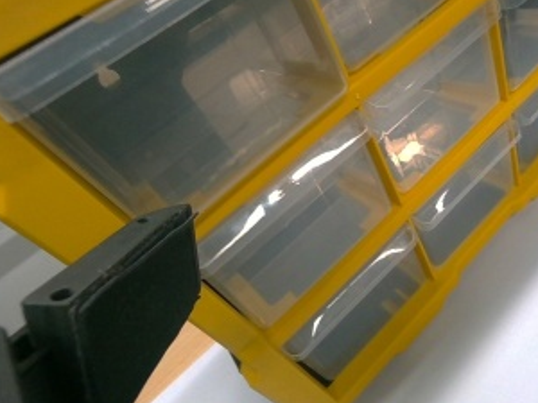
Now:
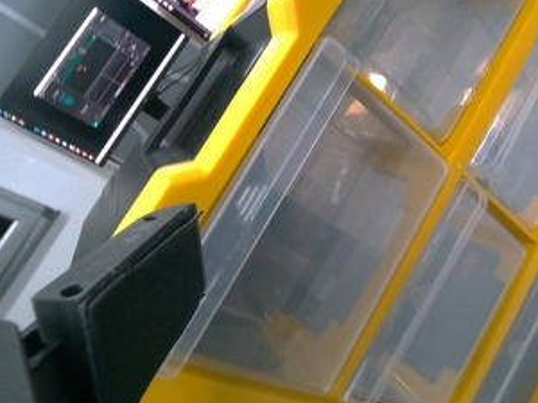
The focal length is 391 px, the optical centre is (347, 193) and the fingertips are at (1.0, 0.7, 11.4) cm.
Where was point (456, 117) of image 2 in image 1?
[368, 56]
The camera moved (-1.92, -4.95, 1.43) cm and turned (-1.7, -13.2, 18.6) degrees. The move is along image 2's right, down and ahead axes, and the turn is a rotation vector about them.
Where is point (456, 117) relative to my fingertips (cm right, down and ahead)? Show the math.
In image 1: (368, 56)
Lens distortion: small
With the camera's turn undone = (368, 56) rotated by (1.7, 13.2, -18.6) degrees = (411, 25)
Shift in y = 25 - 117 = -92 px
Pixels from centre = 25 - 193 = -168 px
Depth = (focal length × move down - pixels from centre × move ahead) / shift = (391 × (-4.95) - (-168) × 1.43) / (-92) = (-1935.45 - (-240.24)) / (-92) = -1695.21 / (-92) = 18.4 cm
Right of the camera = (x - centre x) × depth / focal length = (456 - 347) × 18.4 / 391 = 5.1 cm
Down from the camera = (y - centre y) × depth / focal length = (117 - 193) × 18.4 / 391 = -3.6 cm
From the fingertips = (right, down, depth) - fingertips = (5.1, -3.6, 18.4) - (1.0, 0.7, 11.4) = (4.1, -4.3, 7.0) cm
Would closing now pinch that exact spot? no
